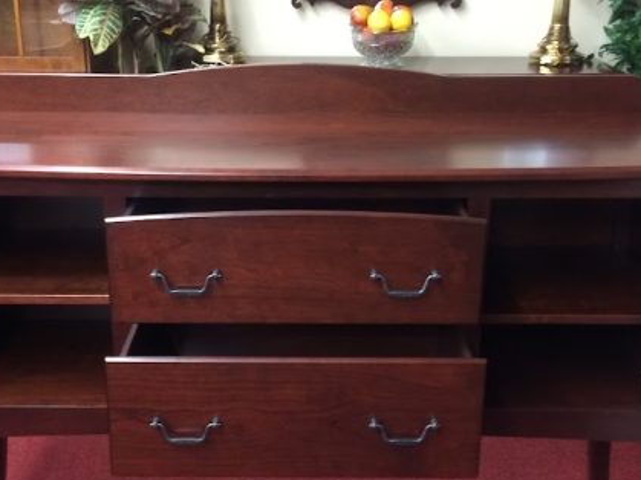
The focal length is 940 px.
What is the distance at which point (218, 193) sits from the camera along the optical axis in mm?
1285

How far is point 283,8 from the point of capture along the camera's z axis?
304cm

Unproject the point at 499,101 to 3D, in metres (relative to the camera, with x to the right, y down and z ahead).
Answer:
(0.31, -0.24, 1.63)

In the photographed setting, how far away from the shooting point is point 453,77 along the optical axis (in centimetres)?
163

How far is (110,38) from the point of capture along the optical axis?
258cm

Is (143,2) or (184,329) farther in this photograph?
(143,2)

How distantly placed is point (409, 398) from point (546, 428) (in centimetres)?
30

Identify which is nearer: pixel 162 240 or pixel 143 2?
pixel 162 240

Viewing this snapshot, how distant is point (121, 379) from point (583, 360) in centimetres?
78

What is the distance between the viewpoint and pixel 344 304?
4.07 feet

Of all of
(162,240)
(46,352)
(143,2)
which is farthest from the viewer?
(143,2)

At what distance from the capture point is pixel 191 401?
1229mm

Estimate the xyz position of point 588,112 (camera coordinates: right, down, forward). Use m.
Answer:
(0.45, -0.22, 1.62)

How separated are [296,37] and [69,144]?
1798 millimetres

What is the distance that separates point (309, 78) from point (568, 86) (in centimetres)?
44

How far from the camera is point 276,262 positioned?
4.00 feet

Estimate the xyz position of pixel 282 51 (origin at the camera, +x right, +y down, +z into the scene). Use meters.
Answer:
(-0.13, -0.61, 3.10)

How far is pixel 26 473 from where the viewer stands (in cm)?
203

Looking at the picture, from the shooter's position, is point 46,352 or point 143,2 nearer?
point 46,352

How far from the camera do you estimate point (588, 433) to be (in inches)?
55.7

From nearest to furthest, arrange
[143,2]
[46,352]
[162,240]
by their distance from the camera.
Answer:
[162,240] → [46,352] → [143,2]

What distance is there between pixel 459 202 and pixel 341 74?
348 millimetres

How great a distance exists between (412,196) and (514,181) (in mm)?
138
